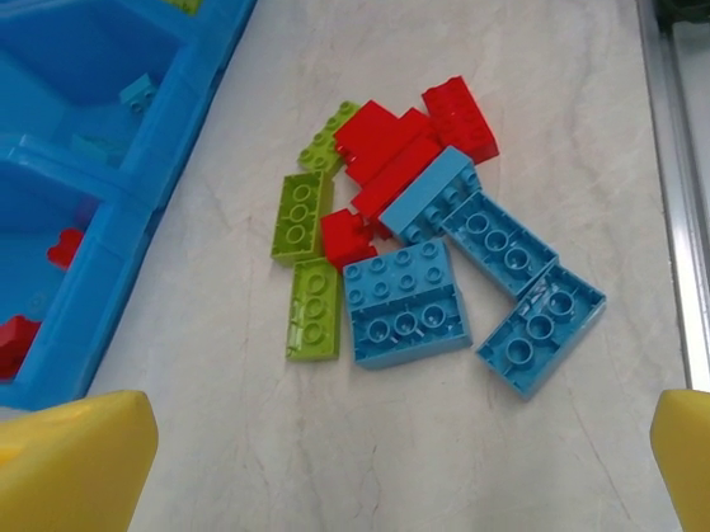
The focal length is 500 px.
**In top-left-origin pixel coordinates, would checking whether the y of the studs-up blue brick seen at (404, 302) exceeds the y of the light blue lego seen at (413, 217) return true?**
Yes.

**In a top-to-bottom list of what's in the photo, would the light blue lego seen at (413, 217) be placed after the studs-up blue brick seen at (404, 302)?**
No.

